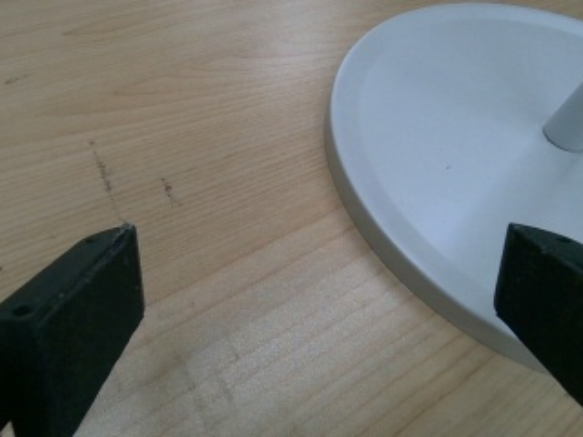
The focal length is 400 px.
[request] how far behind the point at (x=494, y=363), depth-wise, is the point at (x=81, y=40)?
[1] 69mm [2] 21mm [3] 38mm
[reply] 1
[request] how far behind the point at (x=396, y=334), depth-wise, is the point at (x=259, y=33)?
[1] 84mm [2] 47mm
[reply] 1
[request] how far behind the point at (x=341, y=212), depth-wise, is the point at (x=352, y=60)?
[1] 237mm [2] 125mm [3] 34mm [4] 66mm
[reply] 3
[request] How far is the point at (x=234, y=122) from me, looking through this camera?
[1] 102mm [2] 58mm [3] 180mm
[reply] 3
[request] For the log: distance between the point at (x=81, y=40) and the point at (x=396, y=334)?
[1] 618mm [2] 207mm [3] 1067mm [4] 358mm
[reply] 2
